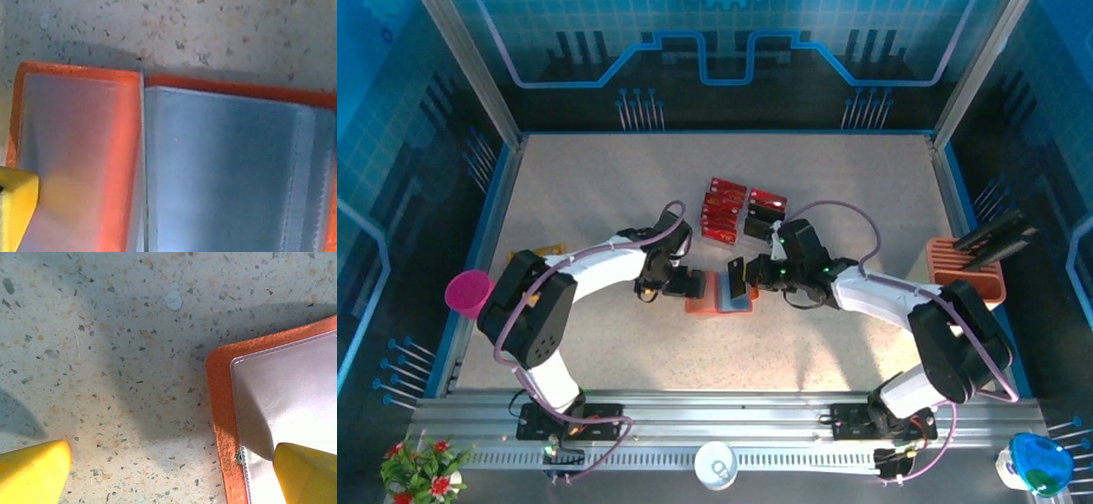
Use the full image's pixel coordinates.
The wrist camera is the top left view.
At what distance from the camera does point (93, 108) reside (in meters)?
0.20

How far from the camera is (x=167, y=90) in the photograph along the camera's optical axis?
0.18 m

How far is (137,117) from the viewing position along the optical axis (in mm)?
186

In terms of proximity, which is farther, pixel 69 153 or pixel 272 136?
pixel 69 153

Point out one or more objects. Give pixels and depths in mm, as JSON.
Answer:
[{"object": "dark card", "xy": [144, 178], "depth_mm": 184}, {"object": "card holder", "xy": [240, 178], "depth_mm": 158}]

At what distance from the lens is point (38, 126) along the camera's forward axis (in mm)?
223

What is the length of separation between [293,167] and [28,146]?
0.13 metres

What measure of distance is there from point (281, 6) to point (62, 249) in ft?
0.45

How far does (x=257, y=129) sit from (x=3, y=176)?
9.3 cm

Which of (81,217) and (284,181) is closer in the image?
(284,181)

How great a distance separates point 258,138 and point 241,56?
0.03 m

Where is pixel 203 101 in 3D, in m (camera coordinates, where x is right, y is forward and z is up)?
(0.012, 0.167, 0.009)

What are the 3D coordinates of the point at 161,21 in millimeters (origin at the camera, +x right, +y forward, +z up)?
(-3, 184, 40)

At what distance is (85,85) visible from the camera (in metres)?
0.20

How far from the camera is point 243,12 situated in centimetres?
16.3

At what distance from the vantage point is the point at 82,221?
0.673 ft

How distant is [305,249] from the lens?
14.6 cm

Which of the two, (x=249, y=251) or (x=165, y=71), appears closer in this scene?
(x=249, y=251)
